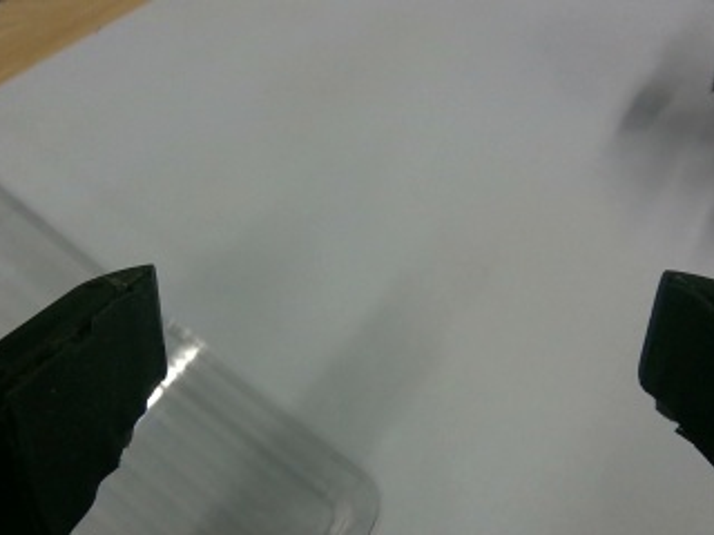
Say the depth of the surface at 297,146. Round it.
30 cm
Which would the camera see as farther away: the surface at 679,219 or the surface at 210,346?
the surface at 679,219
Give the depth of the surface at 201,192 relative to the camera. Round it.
27 cm
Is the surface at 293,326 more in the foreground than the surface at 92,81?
yes
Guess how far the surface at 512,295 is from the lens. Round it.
26 cm
